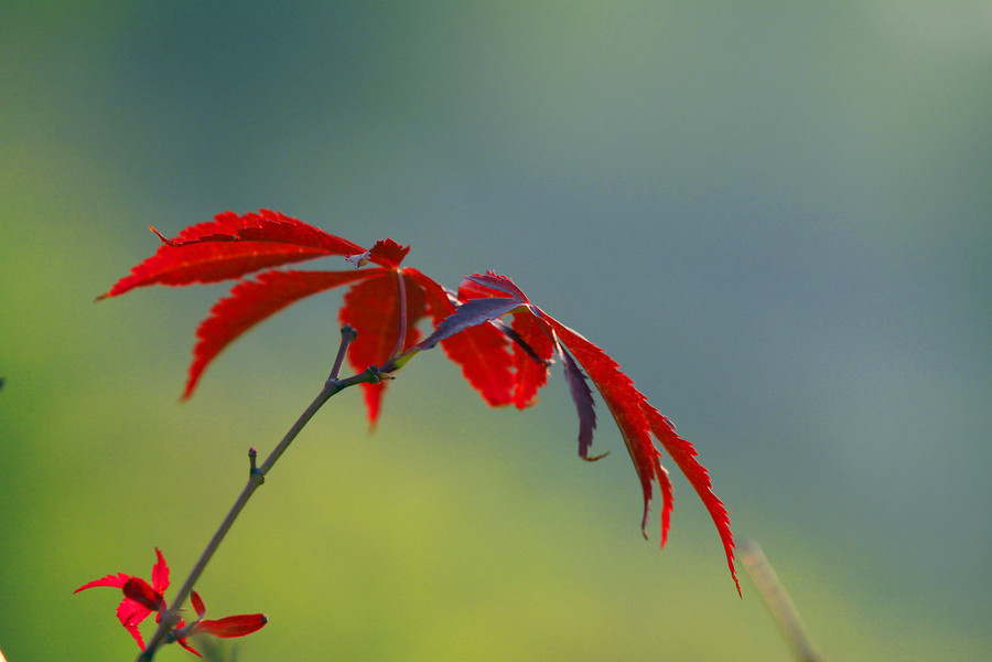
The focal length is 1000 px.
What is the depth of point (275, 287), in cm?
22.6
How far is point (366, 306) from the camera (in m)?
0.236
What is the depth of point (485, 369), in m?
0.244
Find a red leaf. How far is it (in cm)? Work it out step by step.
Pixel: (611, 390)
Endpoints: (467, 279), (739, 582)
Size in pixels = √((739 - 467)² + (582 - 279)²) = 407 px
Real size ≈ 7.5 cm
Distance = focal length × real size / size in pixels = 1000 × 7.5 / 407 = 18.4 cm
